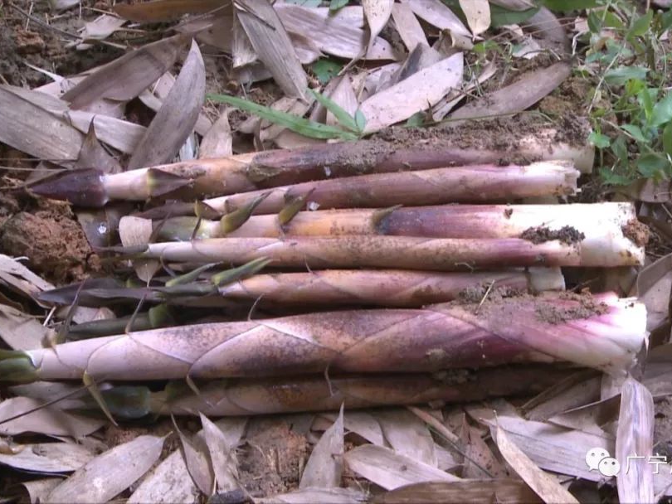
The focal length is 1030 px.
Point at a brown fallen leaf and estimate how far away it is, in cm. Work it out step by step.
Pixel: (173, 115)
Edges: (147, 166), (202, 58)
Apparent span = sqrt((202 - 147)**2 + (166 - 58)**2) = 121 px
True span ~ 7.8 cm
Distance = focal length * true span / apparent span = 1030 * 7.8 / 121 = 66.4 cm
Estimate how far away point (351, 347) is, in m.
0.556
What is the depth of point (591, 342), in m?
0.551
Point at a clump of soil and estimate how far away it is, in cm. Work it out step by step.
Pixel: (48, 243)
Edges: (7, 221), (90, 266)
Apparent span = sqrt((90 - 7)**2 + (266 - 221)**2) = 94 px
True span ~ 5.7 cm
Distance = focal length * true span / apparent span = 1030 * 5.7 / 94 = 62.5 cm
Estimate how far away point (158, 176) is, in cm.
62.5
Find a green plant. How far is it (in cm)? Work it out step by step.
Pixel: (299, 122)
Edges: (206, 97), (364, 127)
Apparent span = sqrt((364 - 206)**2 + (127 - 97)**2) = 161 px
True span ~ 10.3 cm
Distance = focal length * true span / apparent span = 1030 * 10.3 / 161 = 65.9 cm
